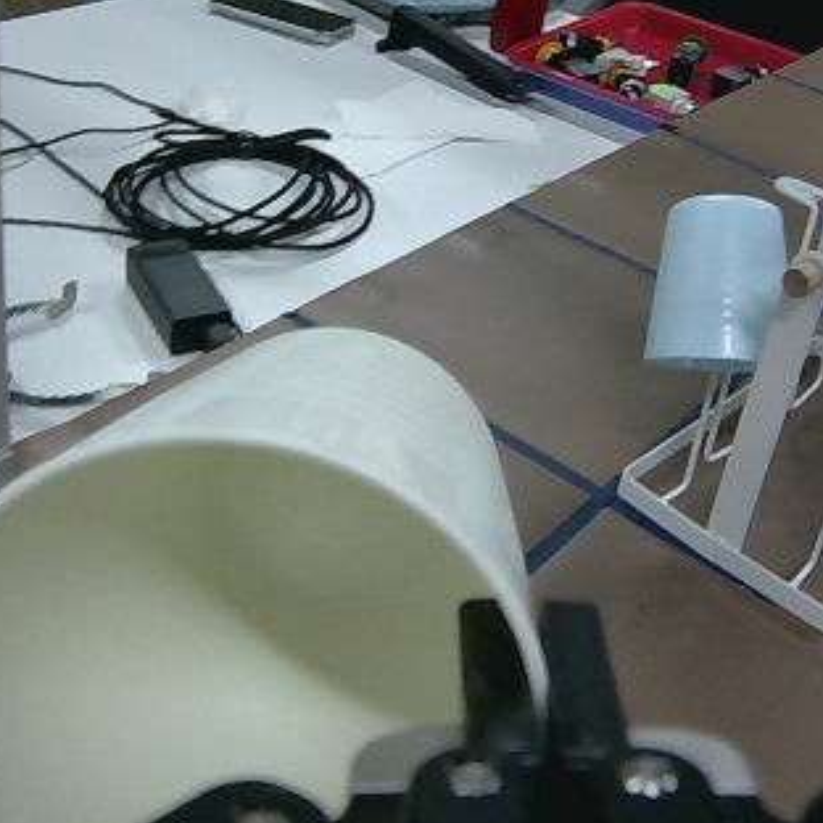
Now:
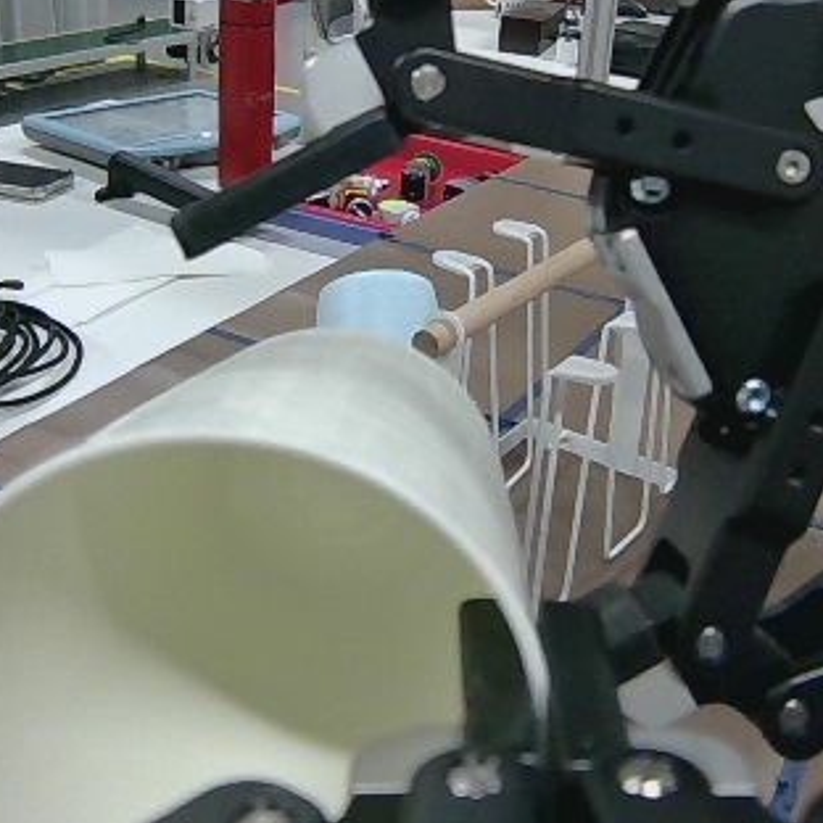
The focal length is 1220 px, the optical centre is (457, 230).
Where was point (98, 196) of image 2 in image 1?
[378, 47]
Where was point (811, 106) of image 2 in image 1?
moved
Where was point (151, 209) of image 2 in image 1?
[429, 66]
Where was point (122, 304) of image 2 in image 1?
[406, 161]
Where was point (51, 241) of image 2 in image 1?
[340, 89]
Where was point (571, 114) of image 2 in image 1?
moved
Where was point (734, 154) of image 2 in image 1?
moved
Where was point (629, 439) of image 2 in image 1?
out of view
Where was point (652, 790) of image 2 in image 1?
on the gripper
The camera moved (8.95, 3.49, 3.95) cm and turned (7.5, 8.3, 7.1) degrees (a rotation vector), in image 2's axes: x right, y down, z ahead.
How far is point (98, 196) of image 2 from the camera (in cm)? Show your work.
Same point in image 1: (378, 47)
Lens distortion: small
Corrected for the turn = (378, 47) rotated by (-7.5, -8.3, -7.1) degrees = (187, 228)
Shift in x = 187 − 98 = 89 px
Pixels from centre = 187 − 457 = -270 px
Depth = (focal length × move right − pixels from centre × move ahead) / shift = (1220 × 8.95 − (-270) × 3.95) / 89 = (10919 − (-1066.5)) / 89 = 11985.5 / 89 = 134.7 cm
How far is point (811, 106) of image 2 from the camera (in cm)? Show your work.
Same point in image 1: it moved, so can't triangulate
Depth by eye ≈ 19.2 cm
